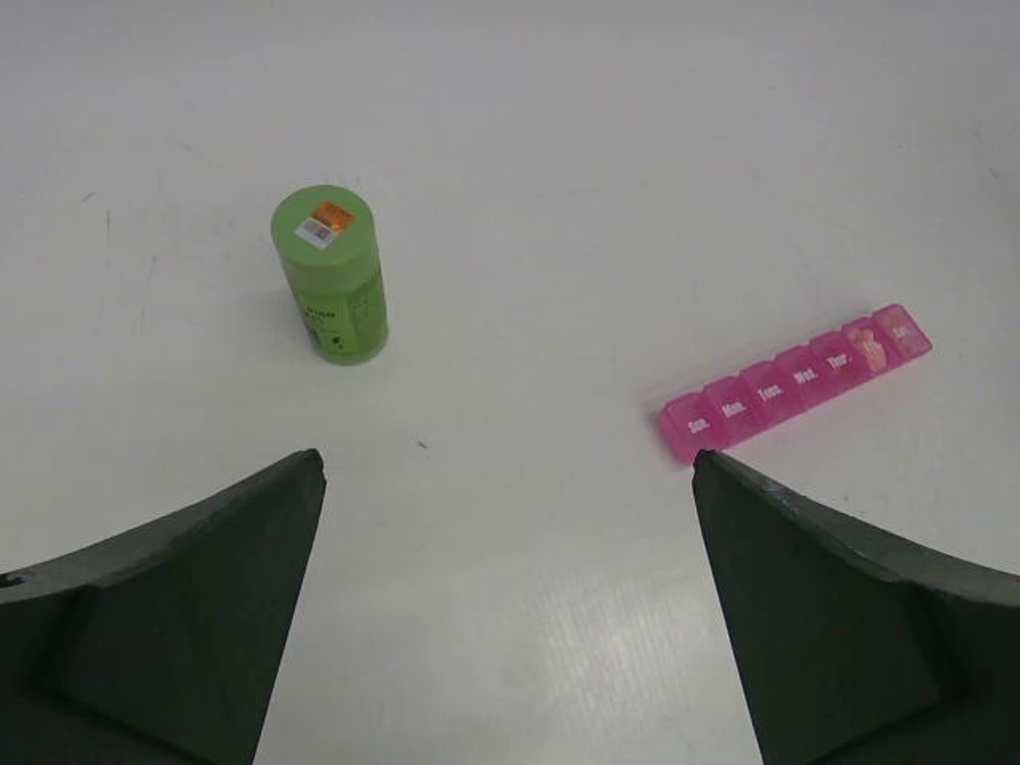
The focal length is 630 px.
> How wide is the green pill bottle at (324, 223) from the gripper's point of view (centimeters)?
4.5
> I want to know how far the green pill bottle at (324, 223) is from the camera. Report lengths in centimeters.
30.0
